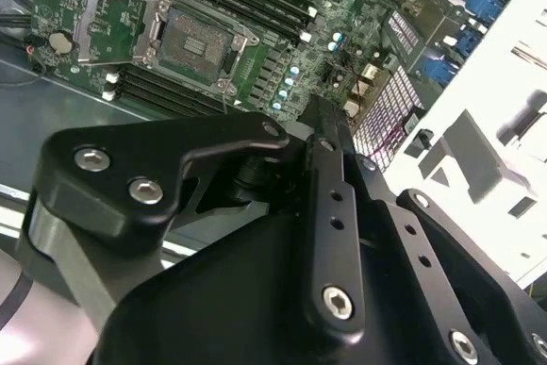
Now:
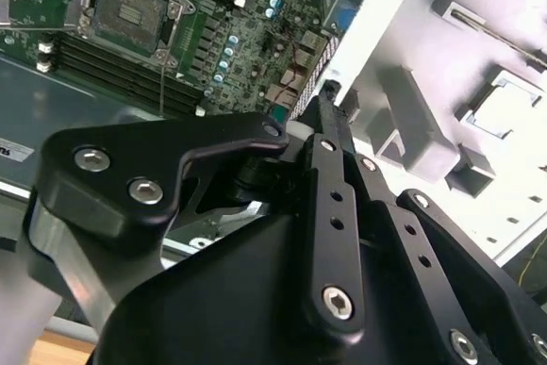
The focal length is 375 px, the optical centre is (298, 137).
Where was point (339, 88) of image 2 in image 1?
[431, 136]
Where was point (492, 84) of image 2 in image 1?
[539, 111]
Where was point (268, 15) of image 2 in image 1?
[330, 48]
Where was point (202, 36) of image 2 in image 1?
[263, 66]
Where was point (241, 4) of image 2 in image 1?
[308, 39]
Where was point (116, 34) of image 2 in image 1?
[180, 64]
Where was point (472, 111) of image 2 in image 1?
[517, 137]
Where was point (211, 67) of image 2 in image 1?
[269, 95]
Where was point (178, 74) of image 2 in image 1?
[236, 102]
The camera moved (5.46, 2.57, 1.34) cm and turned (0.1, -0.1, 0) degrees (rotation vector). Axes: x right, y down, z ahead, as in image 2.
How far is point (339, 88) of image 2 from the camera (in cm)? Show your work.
Same point in image 1: (431, 136)
Lens distortion: small
Corrected for the turn = (431, 136) rotated by (-0.1, 0.1, 0) degrees = (432, 137)
Disparity in x = 432 - 339 = 93 px
Pixels from centre = 432 - 298 = 134 px
Depth = (focal length · move right - pixels from centre · move ahead) / disparity = (375 · 5.46 - 134 · 1.34) / 93 = (2047.5 - 179.56) / 93 = 1867.94 / 93 = 20.1 cm
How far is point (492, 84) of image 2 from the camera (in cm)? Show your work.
Same point in image 1: (539, 111)
Lens distortion: small
Corrected for the turn = (539, 111) rotated by (-0.1, 0.1, 0) degrees = (540, 112)
Disparity in x = 540 - 492 = 48 px
Pixels from centre = 540 - 298 = 242 px
Depth = (focal length · move right - pixels from centre · move ahead) / disparity = (375 · 5.46 - 242 · 1.34) / 48 = (2047.5 - 324.28) / 48 = 1723.22 / 48 = 35.9 cm
